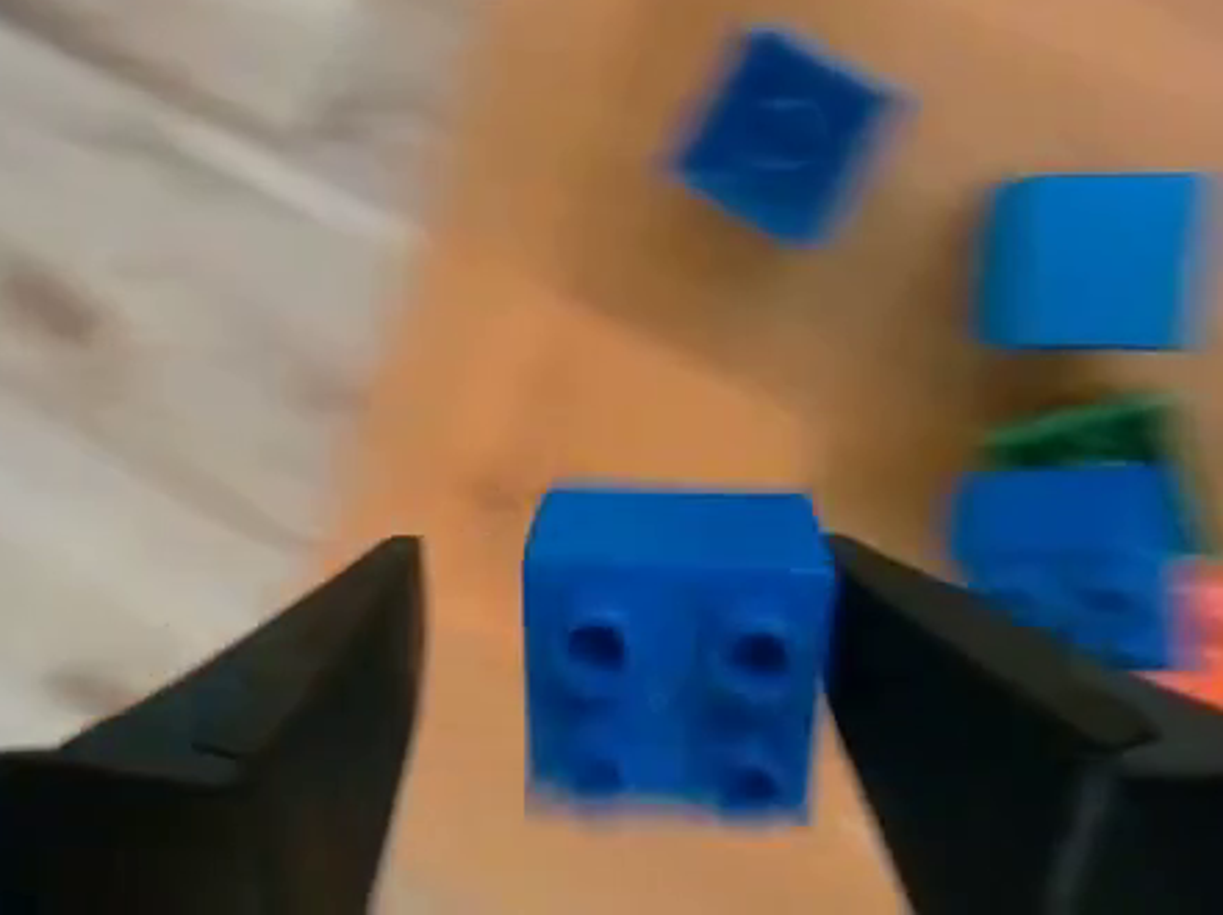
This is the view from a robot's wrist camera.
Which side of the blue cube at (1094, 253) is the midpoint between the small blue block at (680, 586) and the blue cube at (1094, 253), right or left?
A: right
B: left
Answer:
B
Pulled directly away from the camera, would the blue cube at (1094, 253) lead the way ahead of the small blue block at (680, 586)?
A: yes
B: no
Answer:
A
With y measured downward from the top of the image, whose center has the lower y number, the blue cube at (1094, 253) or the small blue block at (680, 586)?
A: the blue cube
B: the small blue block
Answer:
A
